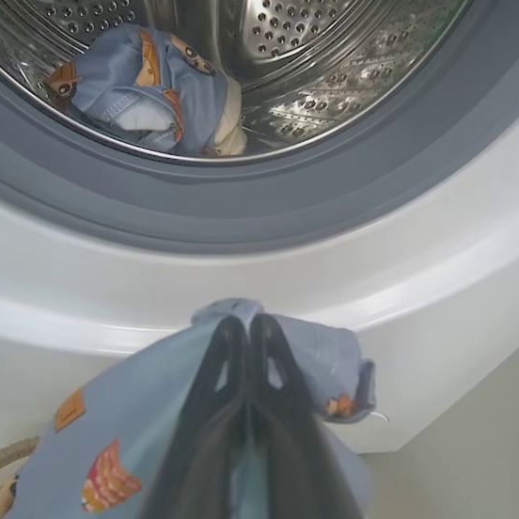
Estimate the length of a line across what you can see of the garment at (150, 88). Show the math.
Actual size ≈ 13.9 cm
Opposite edges: (82, 54), (245, 136)
Apparent size = sqrt((245 - 82)^2 + (136 - 54)^2) = 182 px
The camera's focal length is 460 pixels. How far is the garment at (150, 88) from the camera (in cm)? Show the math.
Distance = focal length * actual size / apparent size = 460 * 13.9 / 182 = 35.1 cm
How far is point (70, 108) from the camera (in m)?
0.306
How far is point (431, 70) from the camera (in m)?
0.271
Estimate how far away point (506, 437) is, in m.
0.556
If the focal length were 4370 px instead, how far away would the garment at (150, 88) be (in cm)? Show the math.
Distance = focal length * actual size / apparent size = 4370 * 13.9 / 182 = 333.8 cm
